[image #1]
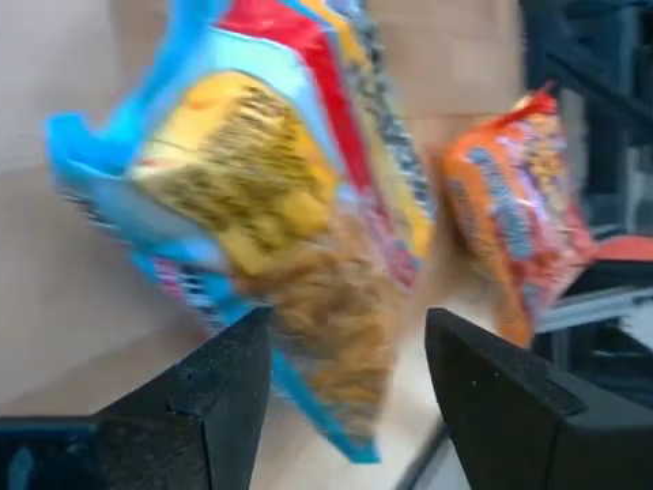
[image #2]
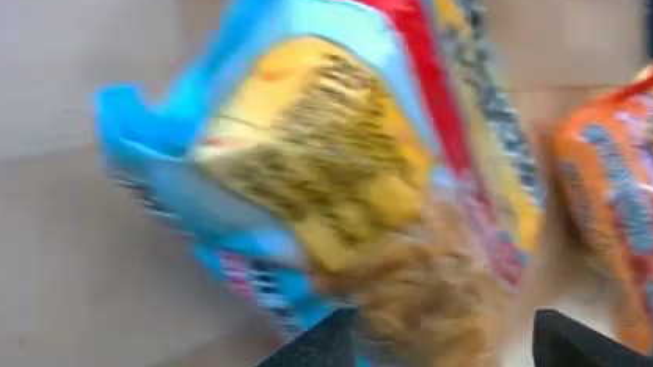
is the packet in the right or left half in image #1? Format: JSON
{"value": "right"}
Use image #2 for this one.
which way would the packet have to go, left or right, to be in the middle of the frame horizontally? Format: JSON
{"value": "left"}
